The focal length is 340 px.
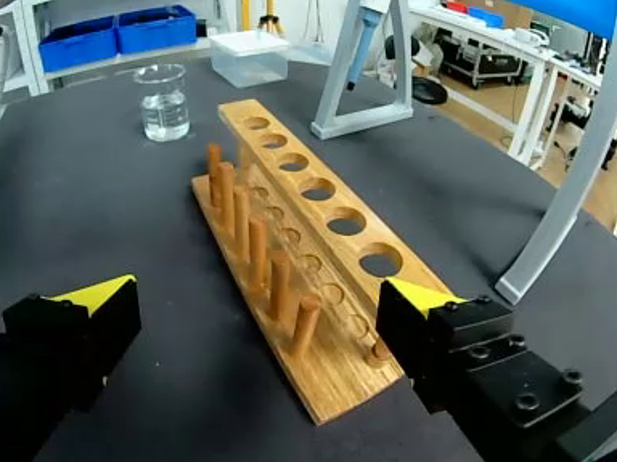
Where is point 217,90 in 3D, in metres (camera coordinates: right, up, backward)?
(-0.144, 0.224, -0.496)

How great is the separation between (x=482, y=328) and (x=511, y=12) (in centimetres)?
350.7

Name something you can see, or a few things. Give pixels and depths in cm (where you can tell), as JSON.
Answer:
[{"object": "rack", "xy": [302, 254], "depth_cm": 25.3}, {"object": "glass beaker", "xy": [161, 101]}]

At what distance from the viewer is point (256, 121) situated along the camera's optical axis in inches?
10.12

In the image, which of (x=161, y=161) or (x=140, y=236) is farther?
(x=161, y=161)

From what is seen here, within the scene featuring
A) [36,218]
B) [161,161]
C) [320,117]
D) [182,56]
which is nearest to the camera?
[36,218]

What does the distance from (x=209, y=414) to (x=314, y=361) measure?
6.9cm

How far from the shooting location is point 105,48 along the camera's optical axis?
125.4cm

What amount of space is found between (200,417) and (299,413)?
5.7 cm

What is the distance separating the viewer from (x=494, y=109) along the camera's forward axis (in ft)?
8.134

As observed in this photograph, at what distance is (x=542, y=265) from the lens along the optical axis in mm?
218

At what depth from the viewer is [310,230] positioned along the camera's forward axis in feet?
0.587

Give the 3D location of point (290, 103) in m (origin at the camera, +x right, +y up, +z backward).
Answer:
(-0.025, 0.187, -0.473)

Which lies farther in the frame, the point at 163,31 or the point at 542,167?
the point at 542,167

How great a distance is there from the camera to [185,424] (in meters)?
0.168

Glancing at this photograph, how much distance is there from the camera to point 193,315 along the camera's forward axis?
22.3 cm

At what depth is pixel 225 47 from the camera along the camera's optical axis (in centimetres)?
48.2

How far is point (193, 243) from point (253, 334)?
9.8 cm
